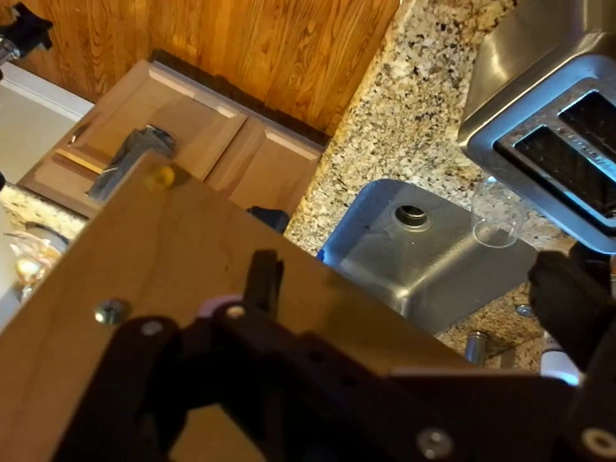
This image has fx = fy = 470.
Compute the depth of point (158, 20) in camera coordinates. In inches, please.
It's roughly 79.0 inches from the lens.
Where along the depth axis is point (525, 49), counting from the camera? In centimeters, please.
About 46.1 centimeters.
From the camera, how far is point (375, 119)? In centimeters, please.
Roughly 77.6 centimeters from the viewpoint.
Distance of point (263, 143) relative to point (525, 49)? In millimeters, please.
About 1573 millimeters.
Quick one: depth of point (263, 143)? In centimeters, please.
The camera is 197.0 centimeters from point (263, 143).
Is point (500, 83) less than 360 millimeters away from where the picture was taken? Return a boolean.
False
